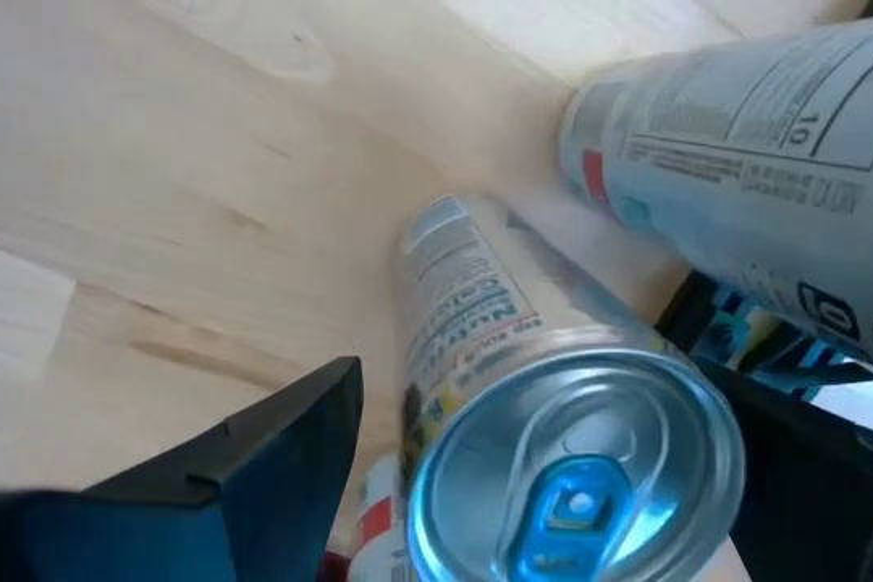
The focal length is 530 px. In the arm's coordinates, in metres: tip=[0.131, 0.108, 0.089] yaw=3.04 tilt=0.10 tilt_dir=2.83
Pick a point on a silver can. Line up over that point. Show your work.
Silver can: at (571, 461)
Where the gripper would land: (531, 379)
Gap right in the picture ≈ -0.001 m
Gap up in the picture ≈ 0.007 m (as if seen from straight overhead; perspective puts the point's pixel below the landing spot)
Picture right, in the arm's axes = (cos(yaw), sin(yaw)) = (cos(3.04), sin(3.04)) = (-0.995, 0.101)
Picture up, in the arm's axes = (-sin(yaw), cos(yaw)) = (-0.101, -0.995)
Move = gap right × picture right + gap up × picture up = -0.001 × (-0.995, 0.101) + 0.007 × (-0.101, -0.995) = (0.000, -0.007) m
New position = tip + move = (0.131, 0.108) + (0.000, -0.007) = (0.131, 0.101) m
Distance to move = √(0.000² + (-0.007)²) = 0.007 m
Lined up before the move (within 0.02 m)? 0.007 < 0.02, so yes
